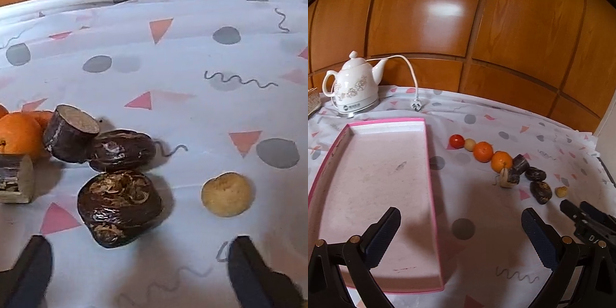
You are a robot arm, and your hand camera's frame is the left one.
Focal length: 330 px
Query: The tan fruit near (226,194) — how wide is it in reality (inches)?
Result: 1.2 inches
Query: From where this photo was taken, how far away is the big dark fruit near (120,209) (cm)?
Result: 17.5 centimetres
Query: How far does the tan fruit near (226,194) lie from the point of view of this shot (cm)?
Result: 17.6 centimetres
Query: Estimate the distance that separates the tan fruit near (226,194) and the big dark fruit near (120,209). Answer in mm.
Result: 58 millimetres
